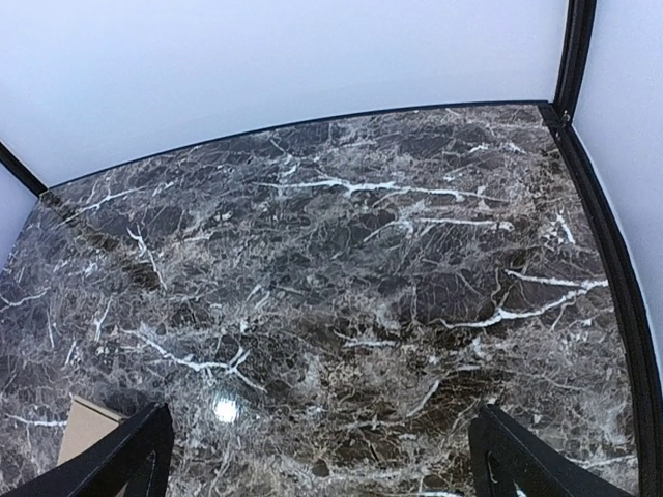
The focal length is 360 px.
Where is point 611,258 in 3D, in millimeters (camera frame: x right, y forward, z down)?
(312, 295, 9)

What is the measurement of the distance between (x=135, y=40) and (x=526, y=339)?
649mm

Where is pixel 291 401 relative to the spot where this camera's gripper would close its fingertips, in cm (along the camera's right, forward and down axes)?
(-2.9, 22.0, 9.1)

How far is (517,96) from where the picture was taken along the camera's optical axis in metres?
0.464

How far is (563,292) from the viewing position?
0.295 metres

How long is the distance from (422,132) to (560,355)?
333 mm

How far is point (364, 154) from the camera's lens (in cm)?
46.2

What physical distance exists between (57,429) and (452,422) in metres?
0.494

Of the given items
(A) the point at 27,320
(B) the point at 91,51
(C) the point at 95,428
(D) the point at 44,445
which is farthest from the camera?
(A) the point at 27,320

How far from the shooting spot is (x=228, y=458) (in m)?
0.295

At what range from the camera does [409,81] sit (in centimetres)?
47.9

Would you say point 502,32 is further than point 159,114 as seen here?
No

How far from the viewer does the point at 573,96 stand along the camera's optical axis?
16.40 inches

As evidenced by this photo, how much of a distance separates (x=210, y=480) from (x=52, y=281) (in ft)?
1.555

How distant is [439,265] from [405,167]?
0.146m

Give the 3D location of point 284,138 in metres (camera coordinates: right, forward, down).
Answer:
(-0.058, 0.526, -0.171)

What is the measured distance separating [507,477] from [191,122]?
64.7cm

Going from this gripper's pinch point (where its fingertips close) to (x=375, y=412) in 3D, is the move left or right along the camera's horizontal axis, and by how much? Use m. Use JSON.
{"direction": "right", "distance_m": 0.047}

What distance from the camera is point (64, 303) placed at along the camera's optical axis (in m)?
0.472

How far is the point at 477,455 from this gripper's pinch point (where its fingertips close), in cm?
4.7

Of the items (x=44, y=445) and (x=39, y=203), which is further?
(x=39, y=203)

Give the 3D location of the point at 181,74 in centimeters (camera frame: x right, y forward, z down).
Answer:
(-22.5, 49.3, -28.2)

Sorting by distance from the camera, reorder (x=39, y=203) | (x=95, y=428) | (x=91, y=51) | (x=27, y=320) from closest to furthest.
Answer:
(x=95, y=428) < (x=91, y=51) < (x=27, y=320) < (x=39, y=203)

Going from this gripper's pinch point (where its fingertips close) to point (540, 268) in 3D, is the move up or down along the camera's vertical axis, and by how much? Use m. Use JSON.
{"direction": "up", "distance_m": 0.032}

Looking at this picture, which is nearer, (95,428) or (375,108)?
(95,428)

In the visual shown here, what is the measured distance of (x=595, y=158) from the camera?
0.390 metres

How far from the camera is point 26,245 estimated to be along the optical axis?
0.615 meters
